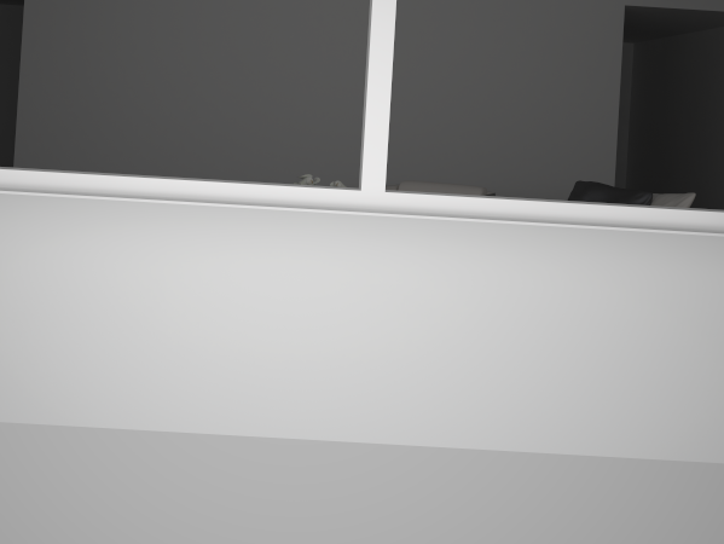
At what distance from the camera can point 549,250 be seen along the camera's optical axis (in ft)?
13.0

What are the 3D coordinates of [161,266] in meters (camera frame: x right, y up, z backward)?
(-0.72, 0.02, -3.85)

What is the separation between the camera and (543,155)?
9.32 metres

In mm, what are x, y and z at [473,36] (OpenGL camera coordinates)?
(974, 2023, -9119)

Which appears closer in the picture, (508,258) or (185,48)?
(508,258)

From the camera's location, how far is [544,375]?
402 centimetres

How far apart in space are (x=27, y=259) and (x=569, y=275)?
196cm

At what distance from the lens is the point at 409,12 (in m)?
9.05

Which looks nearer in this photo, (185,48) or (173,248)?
(173,248)

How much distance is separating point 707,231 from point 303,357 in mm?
1455

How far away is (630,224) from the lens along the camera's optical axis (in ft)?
11.9

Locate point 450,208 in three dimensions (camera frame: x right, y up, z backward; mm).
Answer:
(293, 211, -3580)

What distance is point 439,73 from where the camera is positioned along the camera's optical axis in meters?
9.15

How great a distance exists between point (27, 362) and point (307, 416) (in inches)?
40.5

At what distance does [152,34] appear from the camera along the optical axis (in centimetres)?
891

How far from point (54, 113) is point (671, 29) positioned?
6424 millimetres

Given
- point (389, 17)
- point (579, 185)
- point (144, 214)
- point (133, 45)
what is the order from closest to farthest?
point (389, 17), point (144, 214), point (579, 185), point (133, 45)

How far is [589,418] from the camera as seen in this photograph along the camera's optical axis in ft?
13.3

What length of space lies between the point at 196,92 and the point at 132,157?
790mm

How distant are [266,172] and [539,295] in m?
5.48

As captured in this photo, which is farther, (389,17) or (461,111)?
(461,111)

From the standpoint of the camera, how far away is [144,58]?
29.3ft

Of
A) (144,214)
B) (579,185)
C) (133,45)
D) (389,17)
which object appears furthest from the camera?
(133,45)
